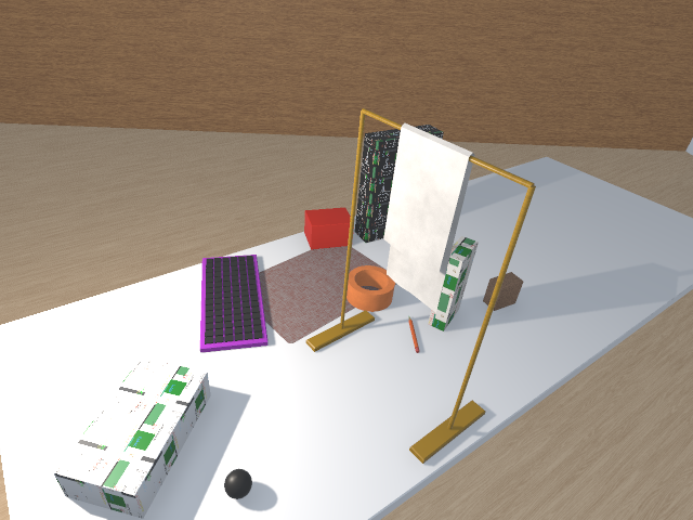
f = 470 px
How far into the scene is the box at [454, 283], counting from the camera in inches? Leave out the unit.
36.5
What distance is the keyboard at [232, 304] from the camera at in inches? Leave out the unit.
39.1
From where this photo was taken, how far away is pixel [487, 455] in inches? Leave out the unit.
62.5
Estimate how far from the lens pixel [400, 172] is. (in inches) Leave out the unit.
26.7
